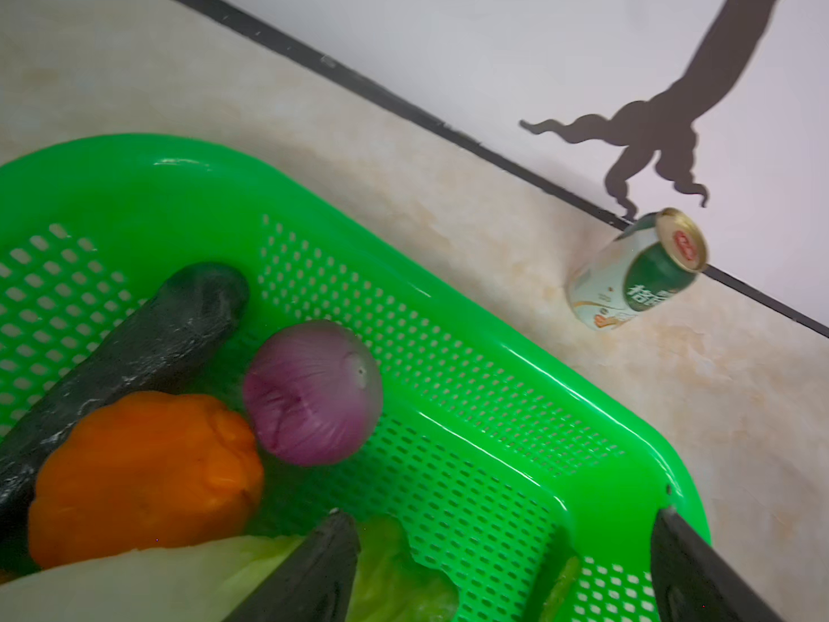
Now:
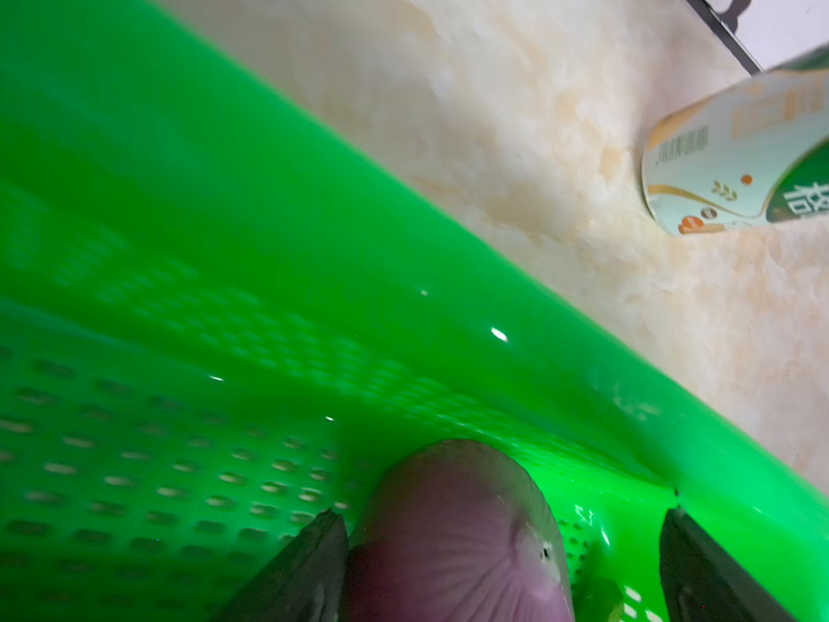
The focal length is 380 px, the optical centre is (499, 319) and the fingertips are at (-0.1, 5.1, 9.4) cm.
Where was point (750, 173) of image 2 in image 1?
[610, 285]
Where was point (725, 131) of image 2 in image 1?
[596, 268]
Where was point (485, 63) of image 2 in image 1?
[474, 253]
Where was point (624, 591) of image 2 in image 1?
[595, 557]
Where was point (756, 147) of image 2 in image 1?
[607, 273]
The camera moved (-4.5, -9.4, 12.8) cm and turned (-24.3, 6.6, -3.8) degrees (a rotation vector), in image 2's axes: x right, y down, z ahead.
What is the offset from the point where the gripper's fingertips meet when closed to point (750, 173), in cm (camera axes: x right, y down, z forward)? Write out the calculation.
Match in image 1: (610, 285)
Lens distortion: small
With the camera's turn undone = (610, 285) rotated by (24.3, -6.6, 3.8) degrees = (583, 116)
Shift in x = 583 - 750 = -167 px
Pixels from centre = 583 - 499 = 84 px
Depth = (focal length * move right - pixels from centre * move ahead) / shift = (380 * (-4.5) - 84 * 12.8) / (-167) = (-1710 - 1075.2) / (-167) = -2785.2 / (-167) = 16.7 cm
Right of the camera: about 11.1 cm
Down from the camera: about -6.0 cm
From the fingertips = (right, down, depth) - fingertips = (11.1, -6.0, 16.7) - (-0.1, 5.1, 9.4) = (11.2, -11.1, 7.3) cm
Between the fingers? no
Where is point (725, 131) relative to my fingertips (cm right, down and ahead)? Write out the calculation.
Match in image 1: (596, 268)
Lens distortion: small
With the camera's turn undone = (596, 268) rotated by (24.3, -6.6, 3.8) degrees = (571, 93)
Shift in x = 571 - 725 = -154 px
Pixels from centre = 571 - 499 = 72 px
Depth = (focal length * move right - pixels from centre * move ahead) / shift = (380 * (-4.5) - 72 * 12.8) / (-154) = (-1710 - 921.6) / (-154) = -2631.6 / (-154) = 17.1 cm
Right of the camera: about 10.2 cm
Down from the camera: about -7.9 cm
From the fingertips = (right, down, depth) - fingertips = (10.2, -7.9, 17.1) - (-0.1, 5.1, 9.4) = (10.3, -13.0, 7.7) cm
Between the fingers? no
